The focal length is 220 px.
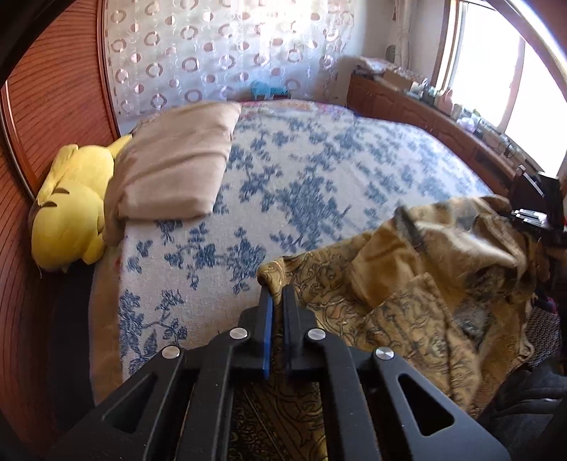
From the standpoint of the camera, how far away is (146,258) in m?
0.150

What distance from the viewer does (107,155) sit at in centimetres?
42.4

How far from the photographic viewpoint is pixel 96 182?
38.4cm

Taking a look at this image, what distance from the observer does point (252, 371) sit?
0.201 ft

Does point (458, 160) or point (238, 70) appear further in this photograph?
point (238, 70)

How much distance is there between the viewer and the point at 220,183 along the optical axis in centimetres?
20.8

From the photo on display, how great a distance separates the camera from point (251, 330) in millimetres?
78

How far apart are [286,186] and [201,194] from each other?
3.28 inches

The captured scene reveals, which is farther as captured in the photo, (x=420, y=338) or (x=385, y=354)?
(x=420, y=338)

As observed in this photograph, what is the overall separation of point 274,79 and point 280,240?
6.215 ft

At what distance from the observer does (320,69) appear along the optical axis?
1469mm

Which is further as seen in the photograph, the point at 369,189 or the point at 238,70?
the point at 238,70

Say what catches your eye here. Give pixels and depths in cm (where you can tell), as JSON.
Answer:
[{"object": "yellow plush toy", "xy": [71, 208]}, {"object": "beige pillow", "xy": [174, 167], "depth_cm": 17.9}, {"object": "small gold garment", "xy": [400, 283], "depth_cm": 11.8}]

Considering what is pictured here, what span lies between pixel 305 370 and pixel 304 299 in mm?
68

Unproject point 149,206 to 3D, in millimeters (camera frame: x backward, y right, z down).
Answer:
(-162, -110, -27)

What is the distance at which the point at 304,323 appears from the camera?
8.4 centimetres

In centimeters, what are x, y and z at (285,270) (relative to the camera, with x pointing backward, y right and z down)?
(-13.6, 0.5, 2.1)

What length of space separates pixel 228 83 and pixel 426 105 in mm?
1537
